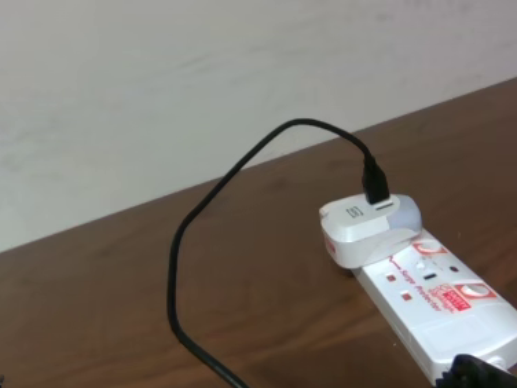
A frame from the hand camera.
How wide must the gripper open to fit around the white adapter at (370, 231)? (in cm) 7.0
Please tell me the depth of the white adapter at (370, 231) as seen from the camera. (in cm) 32.1
